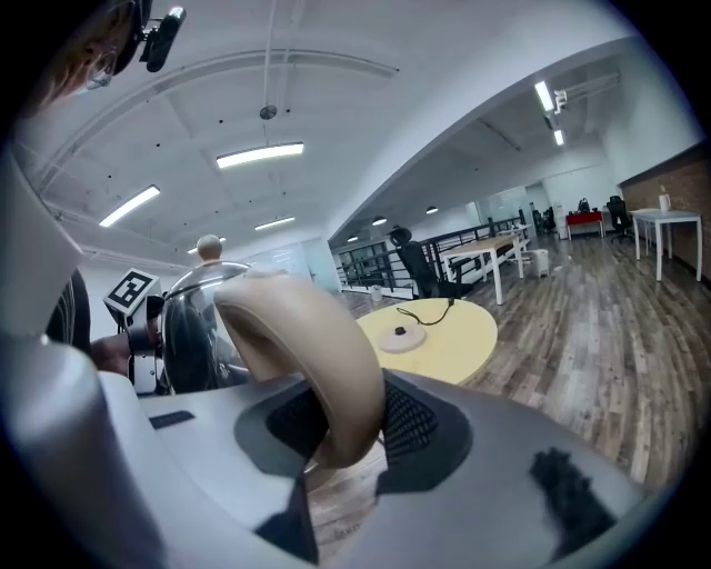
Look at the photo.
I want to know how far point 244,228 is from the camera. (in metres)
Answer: 4.813 metres
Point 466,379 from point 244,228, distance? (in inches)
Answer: 250.7 inches
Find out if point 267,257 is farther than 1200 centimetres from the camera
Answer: no
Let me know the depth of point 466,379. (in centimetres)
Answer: 28.2 centimetres
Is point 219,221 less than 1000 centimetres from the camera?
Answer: yes
